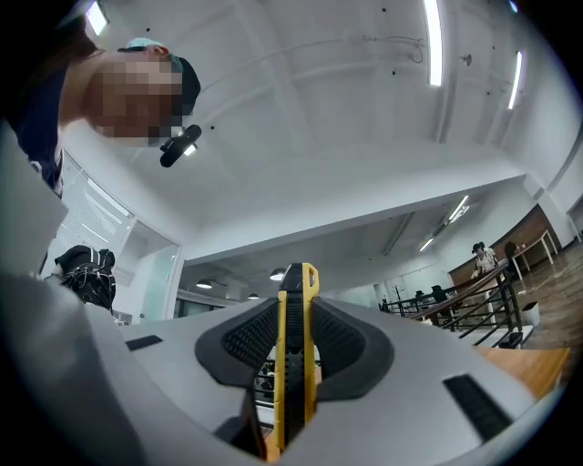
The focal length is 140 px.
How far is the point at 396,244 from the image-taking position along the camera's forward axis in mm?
5448

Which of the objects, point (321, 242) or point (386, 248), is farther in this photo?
point (386, 248)

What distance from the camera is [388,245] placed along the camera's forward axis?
5601mm

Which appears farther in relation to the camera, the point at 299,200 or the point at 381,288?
the point at 381,288

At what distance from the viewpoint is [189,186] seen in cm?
261.8

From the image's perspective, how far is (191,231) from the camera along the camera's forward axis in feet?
8.039

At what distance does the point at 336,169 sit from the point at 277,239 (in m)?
1.507

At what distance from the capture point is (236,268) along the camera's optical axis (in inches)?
227.61

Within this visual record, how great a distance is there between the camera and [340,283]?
657.6 cm

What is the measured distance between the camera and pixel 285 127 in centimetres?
206.5

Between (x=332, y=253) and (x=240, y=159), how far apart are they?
4850 mm

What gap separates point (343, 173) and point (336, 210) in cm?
78.5

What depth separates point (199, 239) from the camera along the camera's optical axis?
7.810ft

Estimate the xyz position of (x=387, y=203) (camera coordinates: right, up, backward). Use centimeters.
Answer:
(117.0, 35.2, -149.8)

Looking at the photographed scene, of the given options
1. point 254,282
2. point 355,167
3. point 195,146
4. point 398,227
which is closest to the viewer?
point 195,146

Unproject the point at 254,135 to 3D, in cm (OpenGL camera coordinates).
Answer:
(-68.7, 172.4, -211.3)

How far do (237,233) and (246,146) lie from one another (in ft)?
5.325

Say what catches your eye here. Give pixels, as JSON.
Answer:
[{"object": "slim yellow-and-black utility knife", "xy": [293, 364]}]
